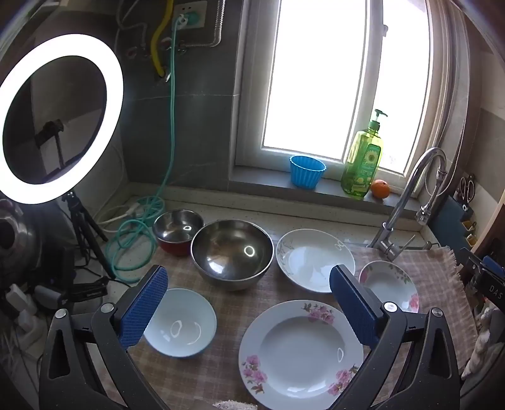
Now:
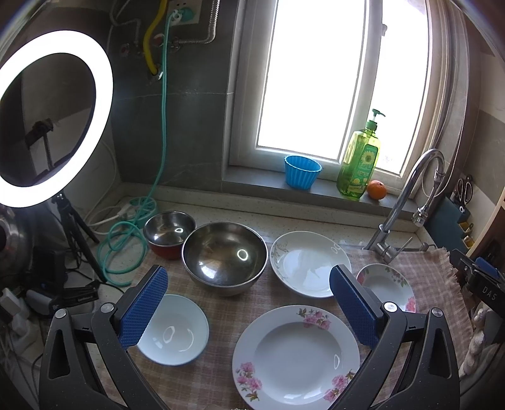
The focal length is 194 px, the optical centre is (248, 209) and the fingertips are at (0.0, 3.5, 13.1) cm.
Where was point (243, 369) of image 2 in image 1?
[249, 362]
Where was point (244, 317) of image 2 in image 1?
[250, 311]
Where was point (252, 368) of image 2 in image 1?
[258, 361]
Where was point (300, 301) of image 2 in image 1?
[305, 296]
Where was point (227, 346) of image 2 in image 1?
[233, 339]
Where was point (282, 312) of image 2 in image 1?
[287, 307]
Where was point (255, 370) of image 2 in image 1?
[261, 363]
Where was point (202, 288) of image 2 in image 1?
[210, 283]
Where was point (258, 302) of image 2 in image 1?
[264, 297]
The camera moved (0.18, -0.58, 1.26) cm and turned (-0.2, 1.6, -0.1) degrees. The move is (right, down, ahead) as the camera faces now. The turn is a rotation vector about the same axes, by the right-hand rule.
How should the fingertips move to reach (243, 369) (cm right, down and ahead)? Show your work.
In image 1: (249, 362)
Lens distortion: too large to triangulate
Estimated depth ~ 20.1 cm
Right of the camera ~ -0.8 cm
Down from the camera ~ 22.2 cm
From the fingertips = (right, down, depth) - fingertips = (-0.8, 22.2, 20.1) - (0.0, 3.5, 13.1) = (-0.8, 18.7, 7.0) cm
If I closed now, would that point be between the fingertips? no
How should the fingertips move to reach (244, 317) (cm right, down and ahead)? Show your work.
In image 1: (250, 311)
Lens distortion: too large to triangulate
Estimated depth ~ 29.1 cm
Right of the camera ~ -0.8 cm
Down from the camera ~ 18.1 cm
From the fingertips = (right, down, depth) - fingertips = (-0.8, 18.1, 29.1) - (0.0, 3.5, 13.1) = (-0.8, 14.6, 16.0) cm
If I closed now, would that point be between the fingertips? no
